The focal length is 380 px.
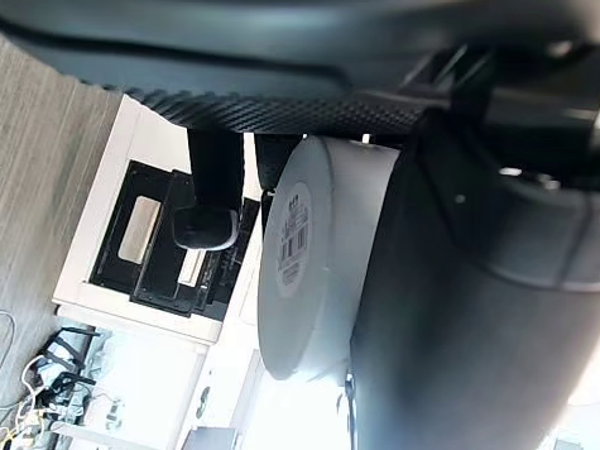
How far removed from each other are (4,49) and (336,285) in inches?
50.50

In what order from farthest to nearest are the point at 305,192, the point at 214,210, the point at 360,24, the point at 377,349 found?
the point at 214,210 > the point at 305,192 > the point at 377,349 > the point at 360,24

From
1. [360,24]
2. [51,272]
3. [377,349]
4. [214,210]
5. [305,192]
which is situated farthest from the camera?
[51,272]

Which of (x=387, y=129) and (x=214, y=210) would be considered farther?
(x=214, y=210)

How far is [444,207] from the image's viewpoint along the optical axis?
0.160 feet

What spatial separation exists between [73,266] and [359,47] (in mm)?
1833

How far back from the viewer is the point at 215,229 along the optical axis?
0.142 meters

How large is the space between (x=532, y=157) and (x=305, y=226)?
0.050m

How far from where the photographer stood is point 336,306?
0.244 ft

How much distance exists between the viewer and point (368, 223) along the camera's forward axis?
0.075 meters

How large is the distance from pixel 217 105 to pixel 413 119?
0.149ft

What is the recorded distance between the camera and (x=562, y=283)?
0.043m

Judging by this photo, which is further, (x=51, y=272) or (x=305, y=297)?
(x=51, y=272)

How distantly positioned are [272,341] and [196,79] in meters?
0.067

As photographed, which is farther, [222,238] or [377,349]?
[222,238]

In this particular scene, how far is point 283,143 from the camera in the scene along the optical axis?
0.132m

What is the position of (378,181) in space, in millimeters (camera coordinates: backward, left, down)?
(-81, -17, -9)

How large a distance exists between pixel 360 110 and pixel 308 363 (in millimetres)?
56

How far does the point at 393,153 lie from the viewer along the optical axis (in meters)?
0.090

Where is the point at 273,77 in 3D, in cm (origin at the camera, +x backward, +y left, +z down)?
(-5.1, 0.3, -1.9)

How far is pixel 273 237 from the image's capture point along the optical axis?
11.0 cm

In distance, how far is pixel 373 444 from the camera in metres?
0.064

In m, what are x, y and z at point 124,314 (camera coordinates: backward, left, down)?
(-1.606, 0.743, 0.383)
